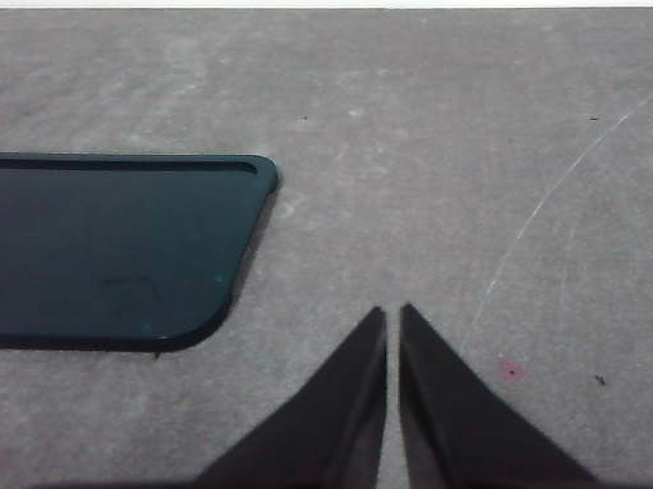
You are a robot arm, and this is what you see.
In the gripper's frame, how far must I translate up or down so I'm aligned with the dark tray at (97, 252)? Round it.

down: 0.08 metres

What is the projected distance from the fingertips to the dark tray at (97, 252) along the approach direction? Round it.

0.18 metres

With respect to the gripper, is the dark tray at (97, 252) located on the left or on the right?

left

